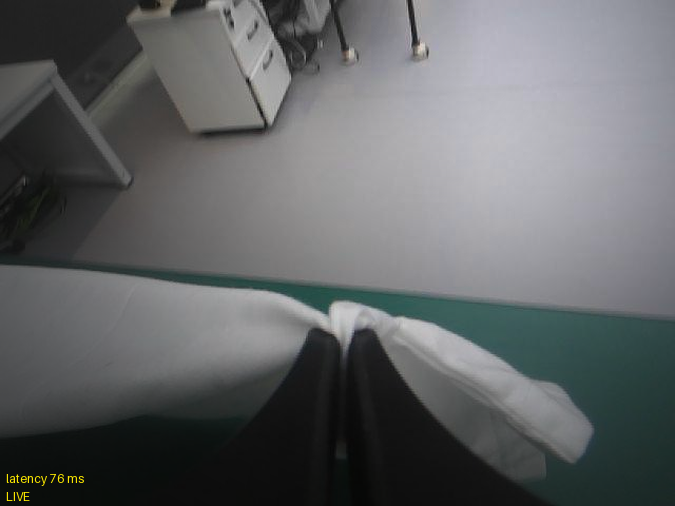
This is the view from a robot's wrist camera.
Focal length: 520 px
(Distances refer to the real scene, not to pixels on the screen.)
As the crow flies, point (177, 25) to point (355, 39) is 1.0 m.
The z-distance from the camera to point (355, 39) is 2.5 m.
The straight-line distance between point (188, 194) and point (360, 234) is 0.7 m.
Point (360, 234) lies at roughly 1.6 m from the camera.
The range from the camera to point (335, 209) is 1.7 m.
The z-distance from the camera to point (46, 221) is 2.0 m.
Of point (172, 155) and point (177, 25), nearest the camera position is point (177, 25).
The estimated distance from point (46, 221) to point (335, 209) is 1.1 m.
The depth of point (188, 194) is 1.9 m.
